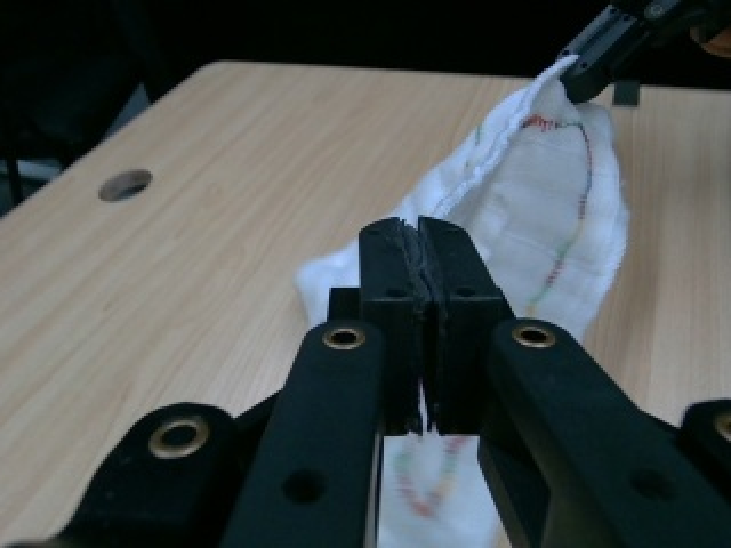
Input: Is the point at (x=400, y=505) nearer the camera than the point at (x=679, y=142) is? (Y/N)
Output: Y
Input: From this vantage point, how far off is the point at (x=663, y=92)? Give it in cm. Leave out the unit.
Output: 44.1
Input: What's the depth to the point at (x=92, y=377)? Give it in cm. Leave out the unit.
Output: 30.4
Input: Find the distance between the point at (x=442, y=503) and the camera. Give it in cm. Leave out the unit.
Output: 22.0
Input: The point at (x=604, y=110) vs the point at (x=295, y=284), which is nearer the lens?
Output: point at (x=604, y=110)
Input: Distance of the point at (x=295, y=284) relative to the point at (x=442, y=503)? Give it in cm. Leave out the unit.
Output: 16.7
